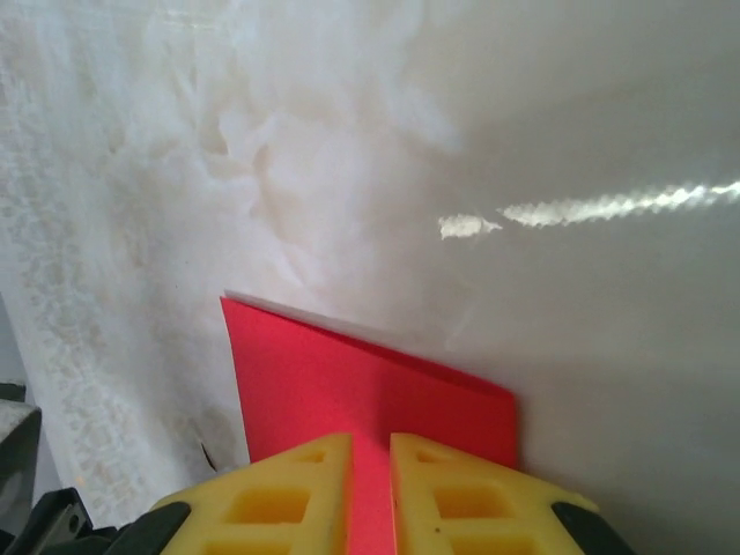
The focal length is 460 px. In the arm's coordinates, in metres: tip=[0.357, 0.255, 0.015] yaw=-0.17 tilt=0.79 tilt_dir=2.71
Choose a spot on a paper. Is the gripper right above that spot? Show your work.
Paper: at (337, 375)
Going straight down, the gripper lands at: (385, 446)
Error right in the image ≈ -0.014 m
Error up in the image ≈ 0.012 m
Image right, in the arm's axes = (cos(yaw), sin(yaw)) = (cos(-0.17), sin(-0.17)) = (0.986, -0.169)
Image up, in the arm's axes = (-sin(yaw), cos(yaw)) = (0.169, 0.986)
Move = error right × image right + error up × image up = -0.014 × (0.986, -0.169) + 0.012 × (0.169, 0.986) = (-0.012, 0.014) m
New position = tip + move = (0.357, 0.255) + (-0.012, 0.014) = (0.345, 0.269) m
Length of the move = √((-0.012)² + 0.014²) = 0.018 m
Lined up (within 0.02 m)? 0.018 < 0.02, so yes
